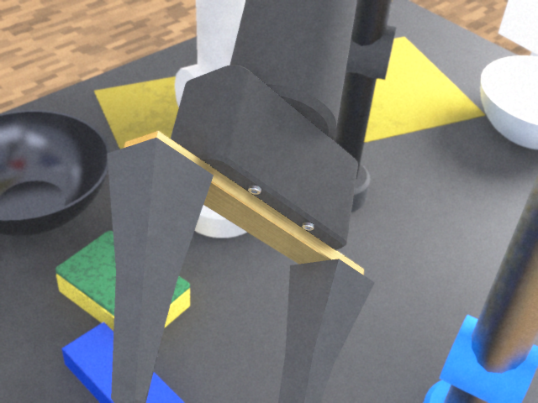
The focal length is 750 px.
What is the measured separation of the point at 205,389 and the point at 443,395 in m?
0.205

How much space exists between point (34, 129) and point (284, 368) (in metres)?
0.611

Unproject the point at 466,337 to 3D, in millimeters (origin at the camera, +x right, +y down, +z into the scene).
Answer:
(147, 102, 557)

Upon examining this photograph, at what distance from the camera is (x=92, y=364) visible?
63.8 centimetres

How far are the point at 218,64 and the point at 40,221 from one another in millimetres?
230

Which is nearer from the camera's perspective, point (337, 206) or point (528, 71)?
point (337, 206)

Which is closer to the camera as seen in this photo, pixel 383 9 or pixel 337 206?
pixel 337 206

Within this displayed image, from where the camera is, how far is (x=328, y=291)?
1.033ft

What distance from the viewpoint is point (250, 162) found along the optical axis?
11.04 inches

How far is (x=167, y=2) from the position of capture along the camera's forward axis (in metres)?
3.093

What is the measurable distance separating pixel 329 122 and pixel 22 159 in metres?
0.606

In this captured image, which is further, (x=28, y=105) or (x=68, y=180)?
(x=28, y=105)

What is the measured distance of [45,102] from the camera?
0.949m

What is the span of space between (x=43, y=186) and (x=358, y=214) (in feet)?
1.156

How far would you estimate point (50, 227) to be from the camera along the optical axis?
74.2 cm

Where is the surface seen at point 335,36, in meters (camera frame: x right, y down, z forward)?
(0.029, -0.071, 0.323)

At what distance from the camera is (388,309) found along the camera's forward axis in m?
0.738

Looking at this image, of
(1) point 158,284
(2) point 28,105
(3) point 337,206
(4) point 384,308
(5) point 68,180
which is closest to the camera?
(1) point 158,284

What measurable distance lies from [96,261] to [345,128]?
28.4cm

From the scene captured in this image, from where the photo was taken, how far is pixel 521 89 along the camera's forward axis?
100.6 cm

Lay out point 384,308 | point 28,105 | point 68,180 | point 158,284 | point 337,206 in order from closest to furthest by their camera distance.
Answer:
point 158,284 < point 337,206 < point 384,308 < point 68,180 < point 28,105

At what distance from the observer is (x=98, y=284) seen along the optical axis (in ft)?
2.276

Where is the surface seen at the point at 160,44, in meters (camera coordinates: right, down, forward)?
(-0.412, -0.602, 2.848)
